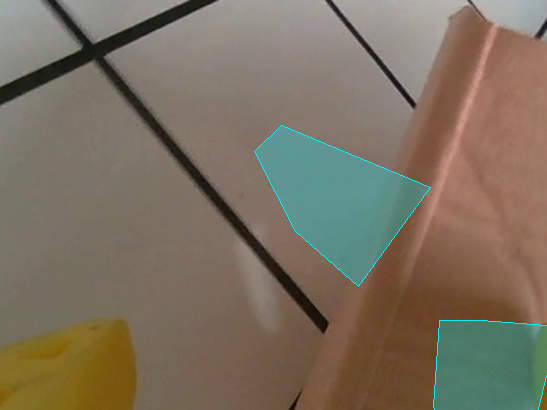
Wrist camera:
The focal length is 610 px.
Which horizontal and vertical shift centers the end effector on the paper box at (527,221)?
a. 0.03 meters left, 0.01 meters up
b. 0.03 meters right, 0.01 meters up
b
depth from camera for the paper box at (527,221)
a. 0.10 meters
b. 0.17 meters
a
